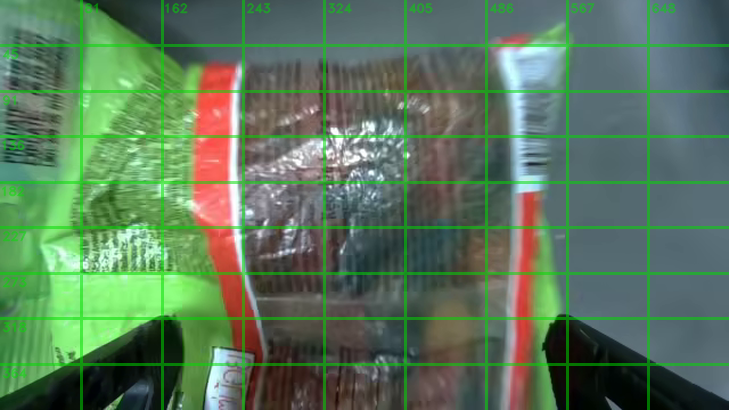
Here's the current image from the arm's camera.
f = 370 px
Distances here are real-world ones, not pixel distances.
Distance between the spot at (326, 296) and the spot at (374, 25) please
8.3 cm.
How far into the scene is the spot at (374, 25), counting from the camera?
11.3 cm.
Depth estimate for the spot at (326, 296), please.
10.6 cm.
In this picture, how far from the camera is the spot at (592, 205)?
12.4 cm.
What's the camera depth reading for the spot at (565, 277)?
12.4 cm.
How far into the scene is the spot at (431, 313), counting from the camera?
10.7 cm.
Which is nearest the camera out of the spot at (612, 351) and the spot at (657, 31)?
The spot at (612, 351).
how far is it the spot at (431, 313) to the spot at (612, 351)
4.6 cm.
